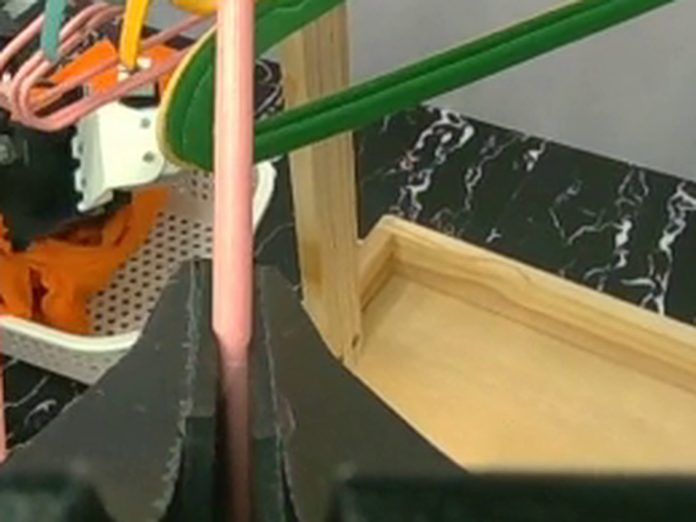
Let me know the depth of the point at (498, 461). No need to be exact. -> Around 29 inches
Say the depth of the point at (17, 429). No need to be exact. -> Around 30 inches
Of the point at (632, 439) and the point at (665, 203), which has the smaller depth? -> The point at (632, 439)
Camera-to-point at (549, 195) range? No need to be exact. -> Around 36 inches
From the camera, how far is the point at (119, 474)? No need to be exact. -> Around 3 inches
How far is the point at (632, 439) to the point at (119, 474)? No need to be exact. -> Around 27 inches
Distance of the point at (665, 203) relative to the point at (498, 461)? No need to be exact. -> Around 12 inches
